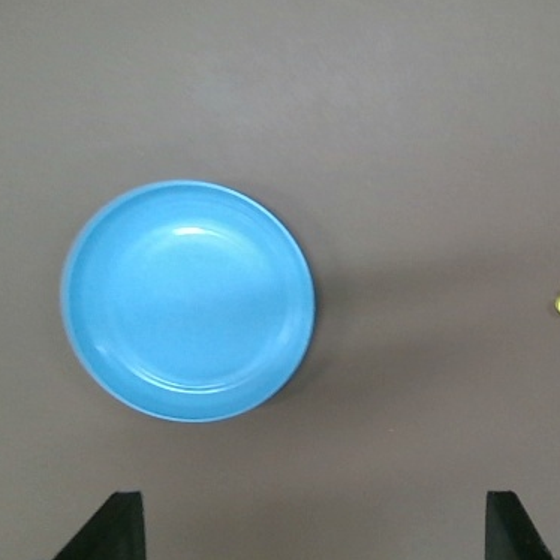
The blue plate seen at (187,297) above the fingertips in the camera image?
Yes.
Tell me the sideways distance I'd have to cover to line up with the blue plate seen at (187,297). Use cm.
Approximately 12.7 centimetres left.
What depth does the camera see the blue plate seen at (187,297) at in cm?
The blue plate seen at (187,297) sits about 48.1 centimetres away.
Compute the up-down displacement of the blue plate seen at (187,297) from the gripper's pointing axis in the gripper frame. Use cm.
Move 2.4 centimetres up.
